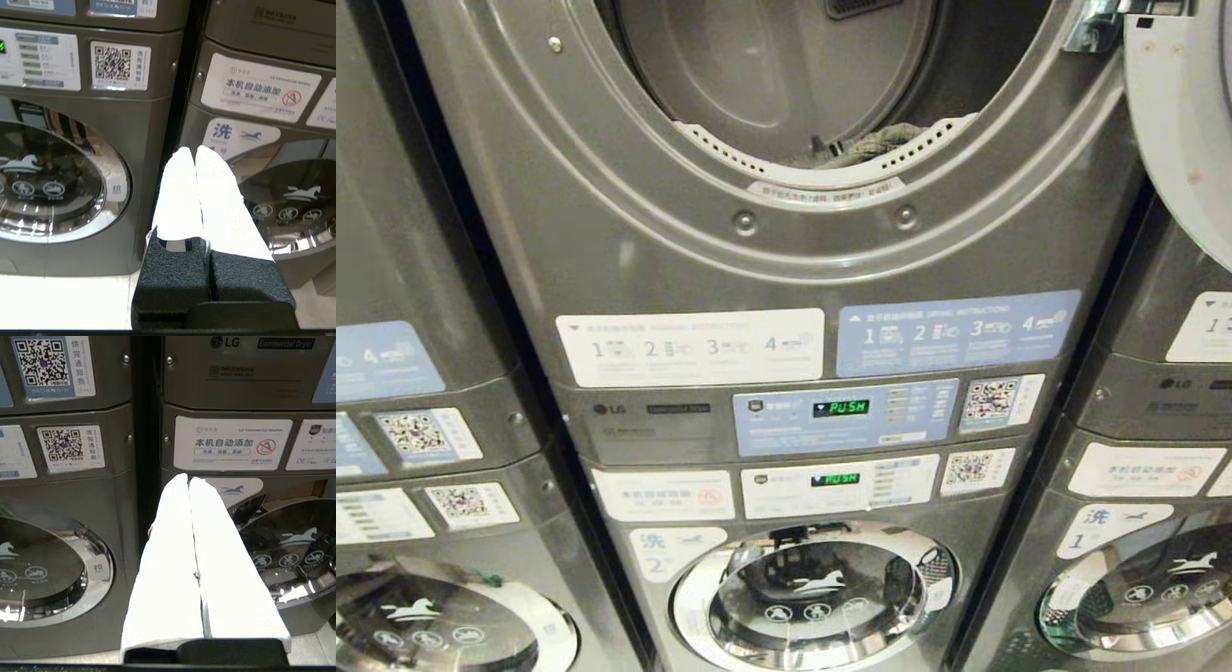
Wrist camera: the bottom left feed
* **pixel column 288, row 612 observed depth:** 104.1 centimetres.
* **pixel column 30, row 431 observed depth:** 47.5 centimetres.
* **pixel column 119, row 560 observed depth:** 76.9 centimetres.
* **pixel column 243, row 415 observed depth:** 49.4 centimetres.
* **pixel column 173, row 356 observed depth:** 43.9 centimetres.
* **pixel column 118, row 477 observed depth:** 58.2 centimetres.
